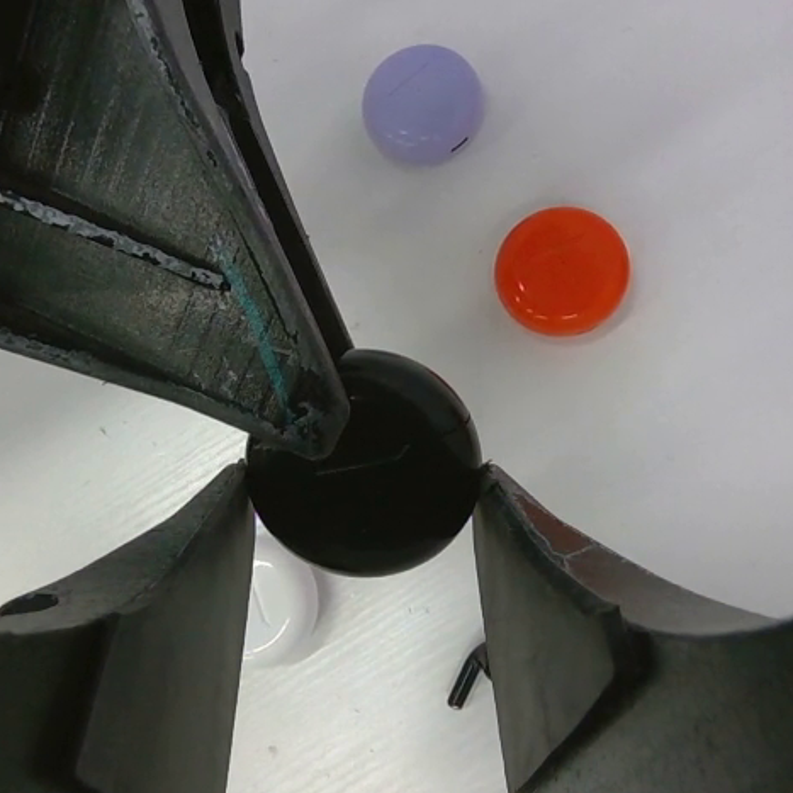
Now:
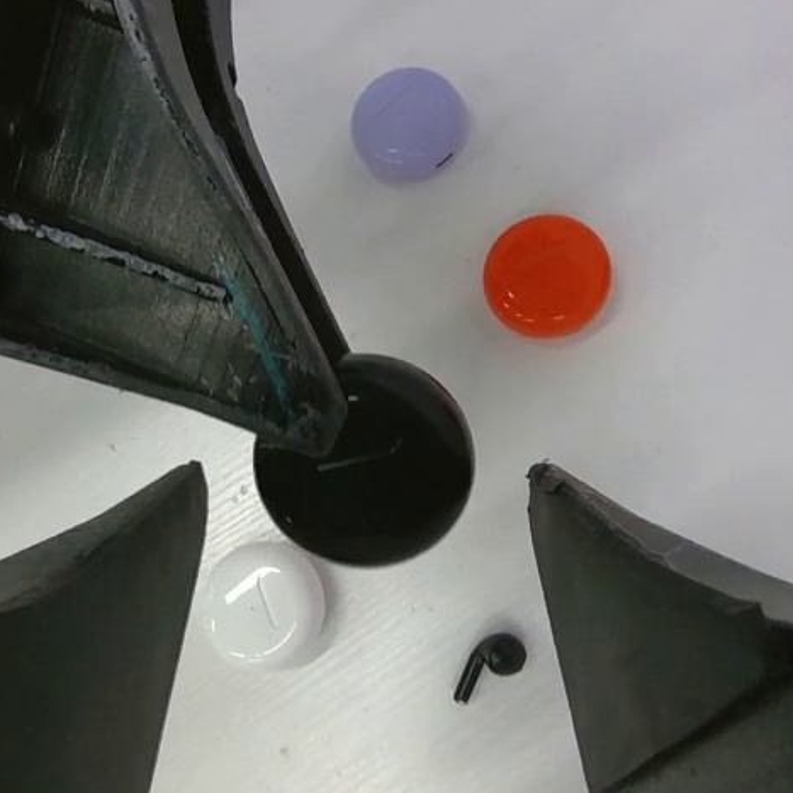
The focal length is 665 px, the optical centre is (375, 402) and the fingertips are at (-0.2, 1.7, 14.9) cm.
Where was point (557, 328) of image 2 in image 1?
[571, 326]
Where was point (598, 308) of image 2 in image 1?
[614, 306]
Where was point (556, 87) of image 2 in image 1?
[577, 71]
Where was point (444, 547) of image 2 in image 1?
[443, 555]
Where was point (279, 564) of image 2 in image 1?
[270, 558]
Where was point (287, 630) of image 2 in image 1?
[279, 627]
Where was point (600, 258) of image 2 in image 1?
[617, 255]
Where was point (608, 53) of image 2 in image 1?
[632, 38]
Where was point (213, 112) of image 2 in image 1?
[216, 82]
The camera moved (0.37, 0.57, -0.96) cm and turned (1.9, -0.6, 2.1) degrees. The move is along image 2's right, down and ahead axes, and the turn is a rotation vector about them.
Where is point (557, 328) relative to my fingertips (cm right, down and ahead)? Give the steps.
Same point in image 1: (571, 326)
Lens distortion: small
Corrected for the turn = (571, 326) rotated by (-1.9, 0.6, -2.1) degrees = (575, 341)
Disparity in x = 575 - 557 = 18 px
Pixels from centre = 575 - 375 = 200 px
Depth = (focal length * move right - pixels from centre * move ahead) / disparity = (665 * 0.37 - 200 * (-0.96)) / 18 = (246.05 - (-192)) / 18 = 438.05 / 18 = 24.3 cm
Right of the camera = (x - centre x) * depth / focal length = (557 - 375) * 24.3 / 665 = 6.7 cm
Down from the camera = (y - centre y) * depth / focal length = (328 - 402) * 24.3 / 665 = -2.7 cm
Offset = (right, down, depth) - fingertips = (6.7, -2.7, 24.3) - (-0.2, 1.7, 14.9) = (6.9, -4.4, 9.4) cm
Between the fingers? no
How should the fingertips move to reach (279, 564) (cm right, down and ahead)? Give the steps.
Same point in image 1: (270, 558)
Lens distortion: small
Corrected for the turn = (270, 558) rotated by (-1.9, 0.6, -2.1) degrees = (282, 585)
Disparity in y = 585 - 564 = 21 px
Pixels from centre = 585 - 402 = 183 px
Depth = (focal length * move down - pixels from centre * move ahead) / disparity = (665 * 0.57 - 183 * (-0.96)) / 21 = (379.05 - (-175.68)) / 21 = 554.73 / 21 = 26.4 cm
Right of the camera = (x - centre x) * depth / focal length = (279 - 375) * 26.4 / 665 = -3.8 cm
Down from the camera = (y - centre y) * depth / focal length = (564 - 402) * 26.4 / 665 = 6.4 cm
Offset = (right, down, depth) - fingertips = (-3.8, 6.4, 26.4) - (-0.2, 1.7, 14.9) = (-3.6, 4.7, 11.5) cm
Between the fingers? no
